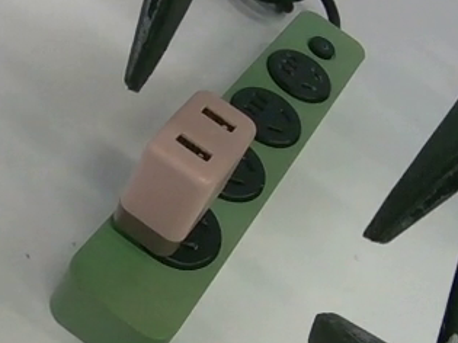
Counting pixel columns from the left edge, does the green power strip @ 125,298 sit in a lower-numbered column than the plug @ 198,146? yes
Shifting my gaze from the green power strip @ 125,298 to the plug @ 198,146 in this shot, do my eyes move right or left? right
